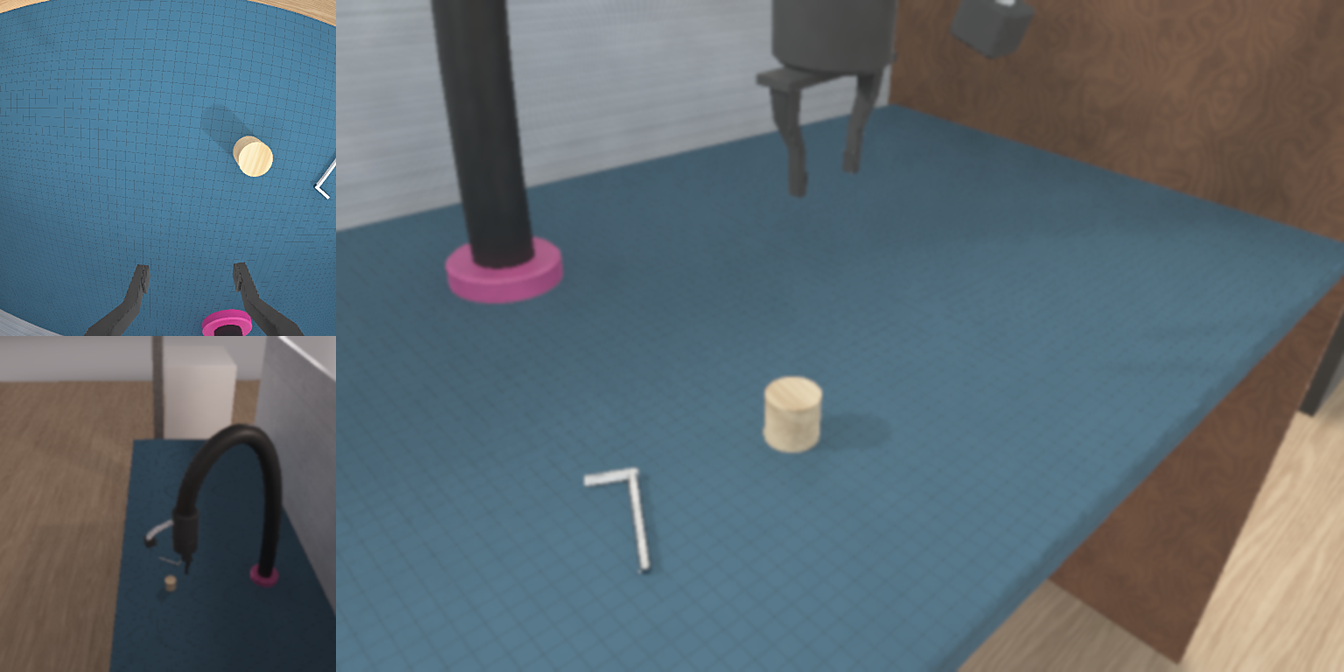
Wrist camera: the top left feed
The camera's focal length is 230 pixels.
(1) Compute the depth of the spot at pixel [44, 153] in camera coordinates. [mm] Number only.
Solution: 273
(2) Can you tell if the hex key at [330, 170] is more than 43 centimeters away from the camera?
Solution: nope
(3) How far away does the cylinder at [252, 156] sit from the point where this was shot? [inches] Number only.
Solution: 8.4
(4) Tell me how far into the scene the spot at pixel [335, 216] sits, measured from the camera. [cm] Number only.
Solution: 25.8
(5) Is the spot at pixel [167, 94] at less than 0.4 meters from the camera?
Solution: yep
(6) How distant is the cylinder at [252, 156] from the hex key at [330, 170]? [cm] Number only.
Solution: 12.0
